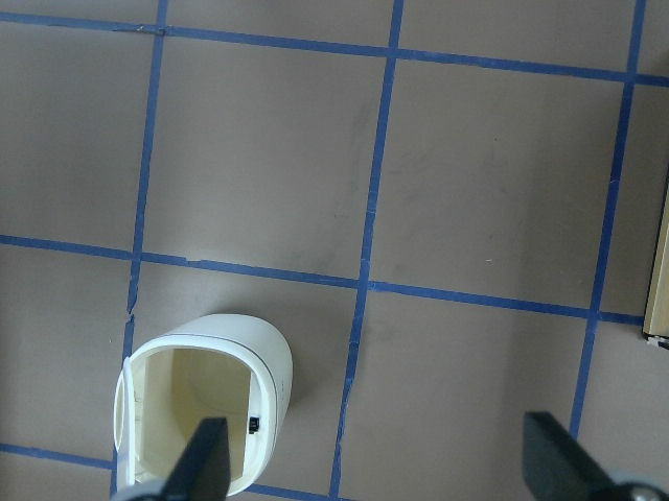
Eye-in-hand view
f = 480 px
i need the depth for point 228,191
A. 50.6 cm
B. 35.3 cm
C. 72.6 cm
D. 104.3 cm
A. 50.6 cm
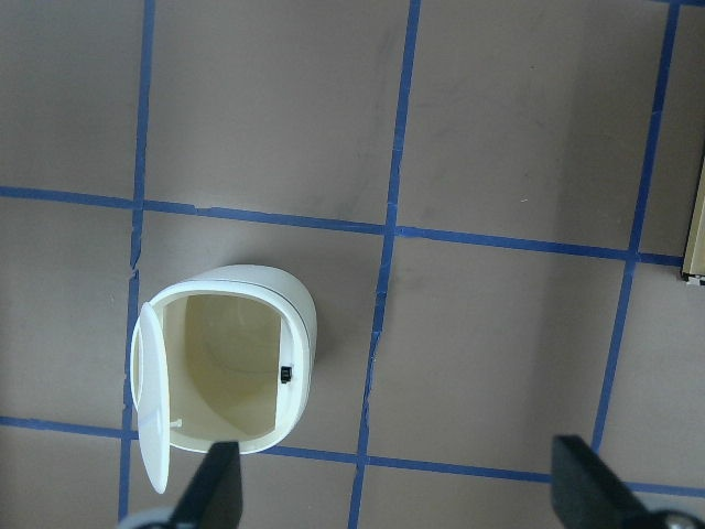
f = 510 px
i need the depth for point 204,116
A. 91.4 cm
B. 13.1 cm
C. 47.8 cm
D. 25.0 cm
C. 47.8 cm
